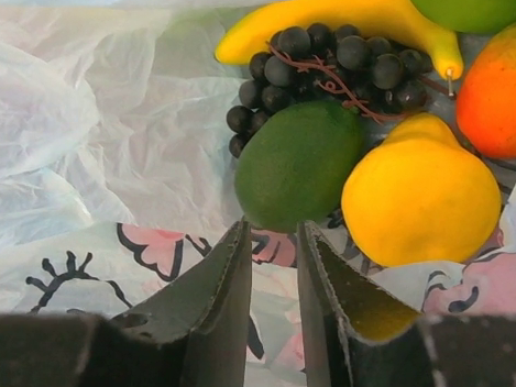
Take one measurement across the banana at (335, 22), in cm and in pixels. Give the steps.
Physical size: about 12.4 cm
Opposite edges: (247, 15), (455, 32)
Size in pixels = sqrt((455 - 247)^2 + (32 - 15)^2) = 209 px
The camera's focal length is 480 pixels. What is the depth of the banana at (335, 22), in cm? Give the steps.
Depth = focal length * physical size / size in pixels = 480 * 12.4 / 209 = 28.5 cm
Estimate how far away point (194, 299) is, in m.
0.085
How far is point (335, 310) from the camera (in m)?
0.079
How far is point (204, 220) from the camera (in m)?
0.337
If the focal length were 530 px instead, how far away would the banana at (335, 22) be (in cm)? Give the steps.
Depth = focal length * physical size / size in pixels = 530 * 12.4 / 209 = 31.4 cm
